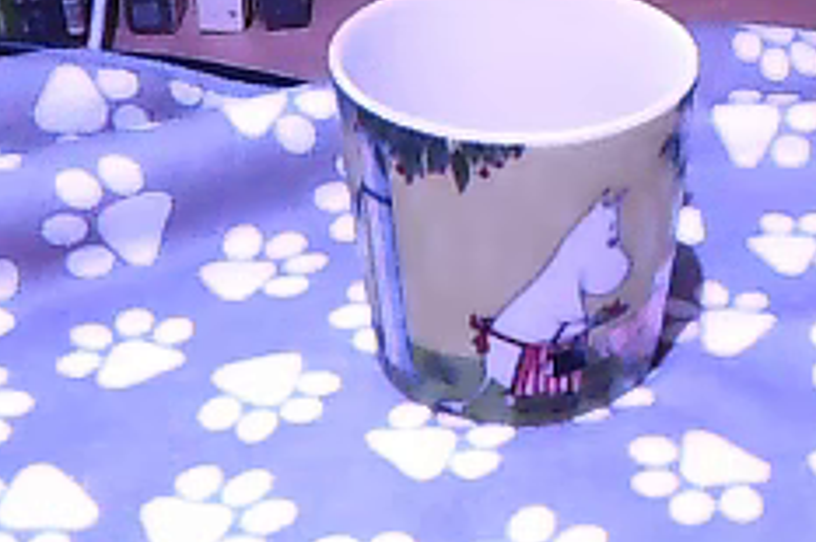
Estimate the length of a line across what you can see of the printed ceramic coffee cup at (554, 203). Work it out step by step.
True span: about 6.7 cm
Edges: (349, 177), (675, 219)
Span in the image = sqrt((675 - 349)^2 + (219 - 177)^2) = 329 px
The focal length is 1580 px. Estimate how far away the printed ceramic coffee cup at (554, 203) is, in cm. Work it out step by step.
Depth = focal length * true span / span in the image = 1580 * 6.7 / 329 = 32.2 cm
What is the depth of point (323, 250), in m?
0.395
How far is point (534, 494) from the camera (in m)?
0.324
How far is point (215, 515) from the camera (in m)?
0.322
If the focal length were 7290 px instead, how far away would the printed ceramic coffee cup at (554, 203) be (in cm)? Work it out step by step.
Depth = focal length * true span / span in the image = 7290 * 6.7 / 329 = 148.5 cm
